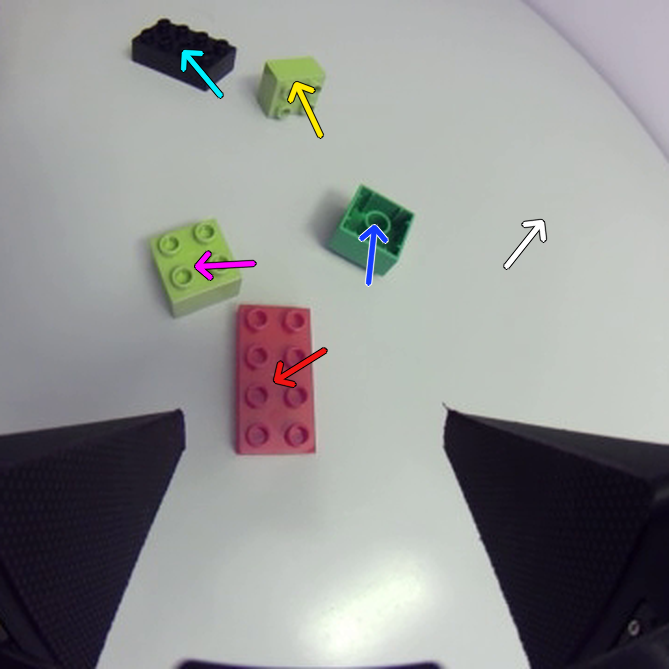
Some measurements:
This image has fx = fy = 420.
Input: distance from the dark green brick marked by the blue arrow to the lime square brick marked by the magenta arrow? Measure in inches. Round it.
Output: 4in.
